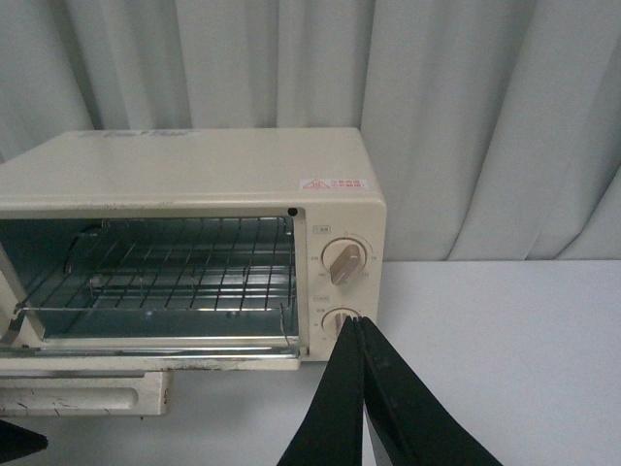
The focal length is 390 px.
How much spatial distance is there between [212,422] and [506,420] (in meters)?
0.27

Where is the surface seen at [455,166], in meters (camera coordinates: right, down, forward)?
(0.181, -0.089, 0.482)

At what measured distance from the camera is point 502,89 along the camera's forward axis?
0.43m

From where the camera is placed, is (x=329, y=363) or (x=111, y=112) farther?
(x=111, y=112)

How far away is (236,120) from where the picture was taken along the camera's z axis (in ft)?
1.49

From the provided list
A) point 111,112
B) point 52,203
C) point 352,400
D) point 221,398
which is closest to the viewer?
point 352,400

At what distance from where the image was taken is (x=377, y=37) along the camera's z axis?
0.39 m

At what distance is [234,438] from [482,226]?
0.40 m

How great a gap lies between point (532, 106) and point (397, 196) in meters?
0.18

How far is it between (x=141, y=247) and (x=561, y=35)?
20.88 inches

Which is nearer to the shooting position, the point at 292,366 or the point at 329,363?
the point at 329,363

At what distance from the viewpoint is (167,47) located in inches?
16.60

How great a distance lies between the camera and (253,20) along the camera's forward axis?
39.7cm

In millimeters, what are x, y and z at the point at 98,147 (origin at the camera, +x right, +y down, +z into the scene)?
(-226, -97, 408)

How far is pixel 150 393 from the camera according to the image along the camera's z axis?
22.3 cm

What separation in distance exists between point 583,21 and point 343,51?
9.13 inches

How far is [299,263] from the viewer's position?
1.047 ft

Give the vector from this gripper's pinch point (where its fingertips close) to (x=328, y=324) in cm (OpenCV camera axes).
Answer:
(0.8, 5.6, 25.1)

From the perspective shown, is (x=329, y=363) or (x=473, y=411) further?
(x=473, y=411)

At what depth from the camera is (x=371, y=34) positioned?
40.5cm

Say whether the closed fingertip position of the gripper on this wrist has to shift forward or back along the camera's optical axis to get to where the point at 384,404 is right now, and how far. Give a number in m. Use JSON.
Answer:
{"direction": "back", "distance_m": 0.030}

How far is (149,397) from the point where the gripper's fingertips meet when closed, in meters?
0.17

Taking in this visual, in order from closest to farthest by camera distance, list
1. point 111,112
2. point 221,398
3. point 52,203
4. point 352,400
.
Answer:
point 352,400 → point 52,203 → point 221,398 → point 111,112

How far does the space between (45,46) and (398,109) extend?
1.282ft

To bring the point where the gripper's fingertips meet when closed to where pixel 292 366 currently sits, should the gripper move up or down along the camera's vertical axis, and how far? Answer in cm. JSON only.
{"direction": "down", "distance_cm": 9.6}

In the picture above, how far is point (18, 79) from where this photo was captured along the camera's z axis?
428 millimetres

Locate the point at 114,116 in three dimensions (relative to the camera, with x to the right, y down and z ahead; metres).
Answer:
(-0.246, -0.152, 0.478)
